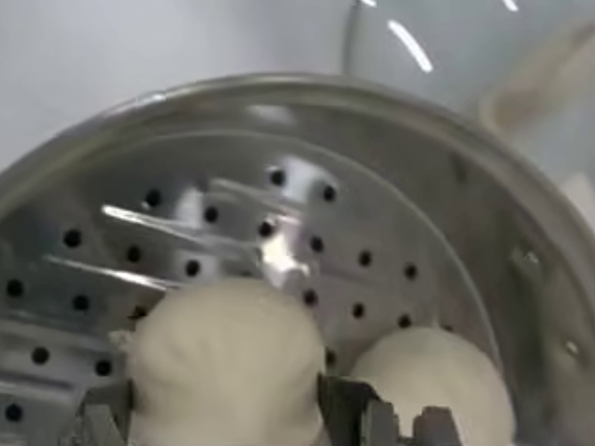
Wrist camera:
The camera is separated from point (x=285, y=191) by twenty-seven centimetres.
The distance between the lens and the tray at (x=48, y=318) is twenty-two centimetres.
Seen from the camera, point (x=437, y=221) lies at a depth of twenty-nine centimetres.
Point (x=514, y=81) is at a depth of fifty centimetres.
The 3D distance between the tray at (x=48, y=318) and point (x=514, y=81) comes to forty-one centimetres.
